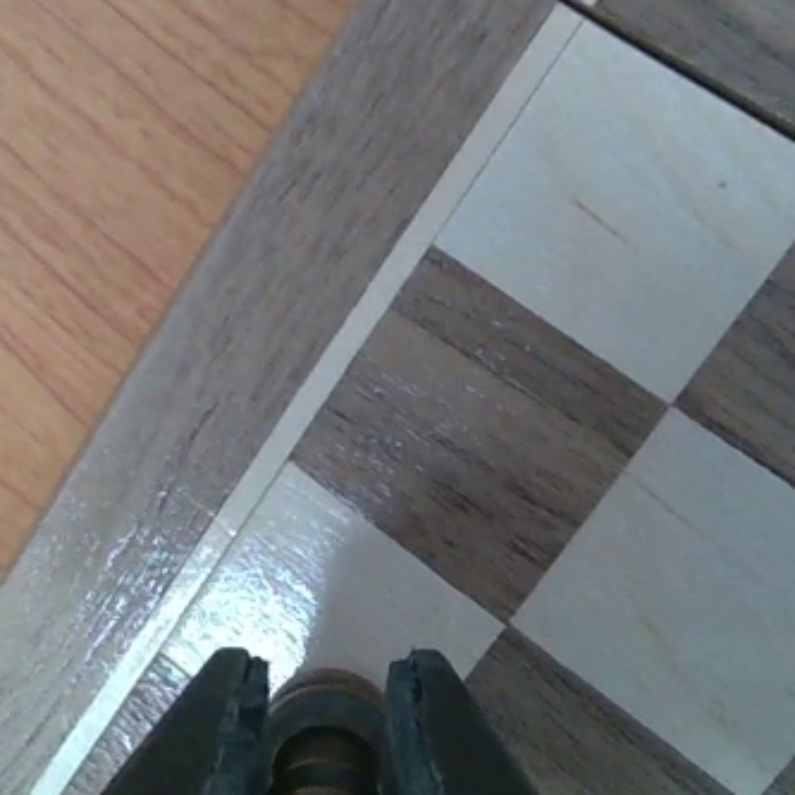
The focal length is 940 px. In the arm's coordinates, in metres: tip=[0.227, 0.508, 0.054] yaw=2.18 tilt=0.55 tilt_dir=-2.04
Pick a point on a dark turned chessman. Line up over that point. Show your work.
Dark turned chessman: at (342, 784)
Going straight down, the gripper lands at: (338, 686)
Error right in the picture ≈ 0.003 m
Error up in the picture ≈ -0.006 m
Picture right, in the arm's axes = (cos(yaw), sin(yaw)) = (cos(2.18), sin(2.18)) = (-0.572, 0.820)
Picture up, in the arm's axes = (-sin(yaw), cos(yaw)) = (-0.820, -0.572)
Move = error right × picture right + error up × picture up = 0.003 × (-0.572, 0.820) + (-0.006) × (-0.820, -0.572) = (0.003, 0.006) m
New position = tip + move = (0.227, 0.508) + (0.003, 0.006) = (0.230, 0.514) m
Distance to move = √(0.003² + 0.006²) = 0.007 m
Already lined up (within 0.02 m)? 0.007 < 0.02, so yes
